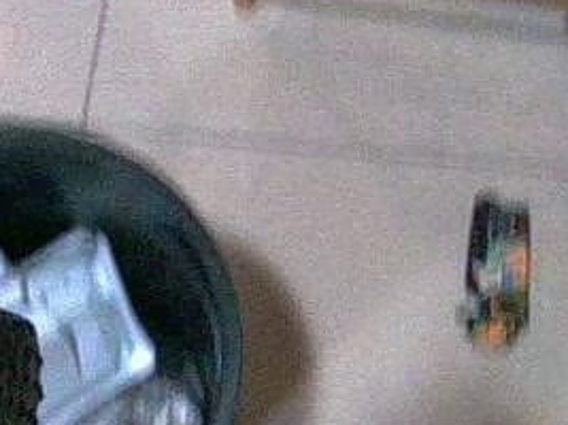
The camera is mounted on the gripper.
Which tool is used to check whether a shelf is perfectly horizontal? A spirit level.
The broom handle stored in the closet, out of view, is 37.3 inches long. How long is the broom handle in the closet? The broom handle is 37.3 inches long.
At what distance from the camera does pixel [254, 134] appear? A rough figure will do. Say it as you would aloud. Seventy-two centimetres
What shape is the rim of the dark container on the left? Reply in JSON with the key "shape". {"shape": "round"}
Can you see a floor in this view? Yes, a pale one.
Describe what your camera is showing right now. A dark round bin with crumpled whitish material inside stands on a pale tiled floor, with a small dark, multicoloured item lying on the floor to the right.
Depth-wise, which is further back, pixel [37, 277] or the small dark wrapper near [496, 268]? The small dark wrapper near [496, 268]
